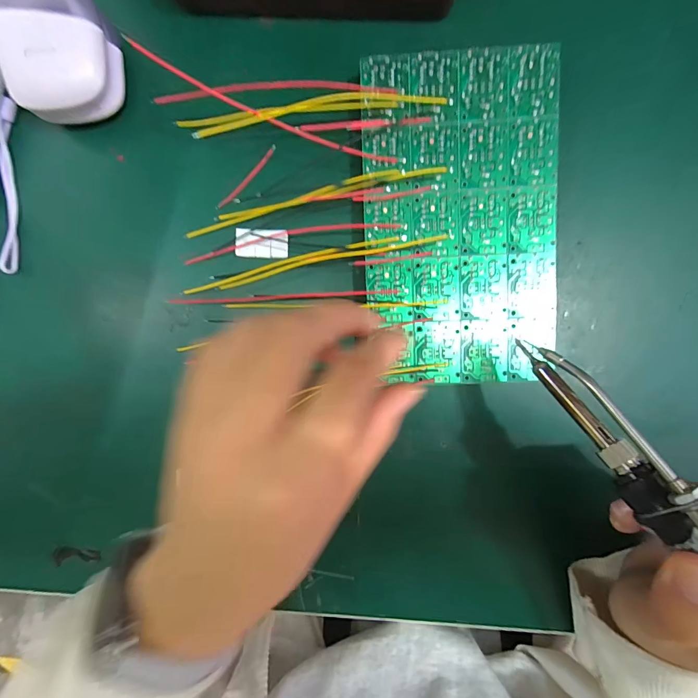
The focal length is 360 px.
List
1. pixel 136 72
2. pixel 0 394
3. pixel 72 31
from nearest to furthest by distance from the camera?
pixel 72 31, pixel 136 72, pixel 0 394

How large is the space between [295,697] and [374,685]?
4.7 cm

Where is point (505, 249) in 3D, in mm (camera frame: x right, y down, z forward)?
(84, -54, 197)

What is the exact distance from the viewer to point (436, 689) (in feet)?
0.714

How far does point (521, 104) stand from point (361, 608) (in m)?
0.304

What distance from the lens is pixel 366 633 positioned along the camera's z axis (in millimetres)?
239

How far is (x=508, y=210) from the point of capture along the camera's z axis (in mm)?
196

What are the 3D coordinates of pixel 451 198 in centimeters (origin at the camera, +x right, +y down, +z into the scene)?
(5.5, -8.1, 19.6)

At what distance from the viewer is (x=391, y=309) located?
20.1 centimetres

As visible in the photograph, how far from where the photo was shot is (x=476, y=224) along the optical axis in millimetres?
197

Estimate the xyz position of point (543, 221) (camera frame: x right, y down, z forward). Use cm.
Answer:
(10.4, -6.8, 19.5)

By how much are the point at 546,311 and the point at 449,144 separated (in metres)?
0.104

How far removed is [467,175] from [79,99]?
20.5 cm

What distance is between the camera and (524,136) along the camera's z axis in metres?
0.191

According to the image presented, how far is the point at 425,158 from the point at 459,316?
87mm

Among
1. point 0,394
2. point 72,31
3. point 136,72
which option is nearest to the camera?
point 72,31

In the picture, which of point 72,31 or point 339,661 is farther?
point 339,661

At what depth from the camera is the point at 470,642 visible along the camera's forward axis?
0.234 meters

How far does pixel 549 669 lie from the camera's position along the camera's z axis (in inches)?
9.32

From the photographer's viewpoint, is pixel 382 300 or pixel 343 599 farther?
pixel 343 599

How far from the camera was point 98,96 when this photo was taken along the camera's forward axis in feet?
0.627

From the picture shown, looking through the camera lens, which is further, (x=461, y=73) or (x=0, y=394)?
(x=0, y=394)

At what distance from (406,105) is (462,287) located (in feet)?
0.331
